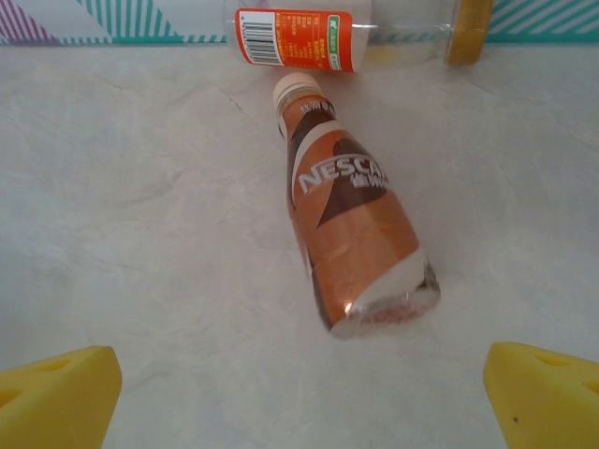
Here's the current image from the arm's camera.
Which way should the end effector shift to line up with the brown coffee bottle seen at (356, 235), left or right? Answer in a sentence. In the photo, the brown coffee bottle seen at (356, 235) is found to the right of the gripper.
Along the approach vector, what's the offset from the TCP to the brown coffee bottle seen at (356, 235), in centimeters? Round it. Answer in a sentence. Along the tool axis, the brown coffee bottle seen at (356, 235) sits beyond the tool tip by 7 centimeters.
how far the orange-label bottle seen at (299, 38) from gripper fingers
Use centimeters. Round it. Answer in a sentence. The orange-label bottle seen at (299, 38) lies roughly 20 centimeters from the fingertips.
